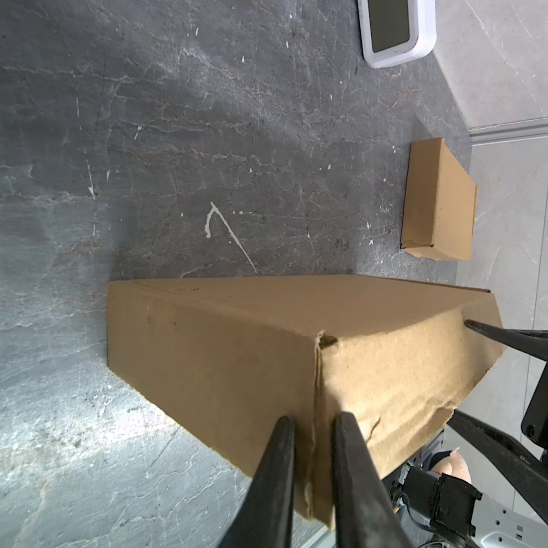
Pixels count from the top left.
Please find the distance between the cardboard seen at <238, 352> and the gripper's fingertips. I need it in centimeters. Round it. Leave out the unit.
3
